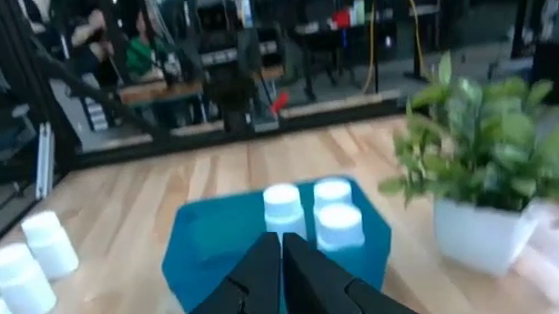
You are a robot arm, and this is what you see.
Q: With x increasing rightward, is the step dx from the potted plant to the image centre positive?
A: No
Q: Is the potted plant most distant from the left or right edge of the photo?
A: Left
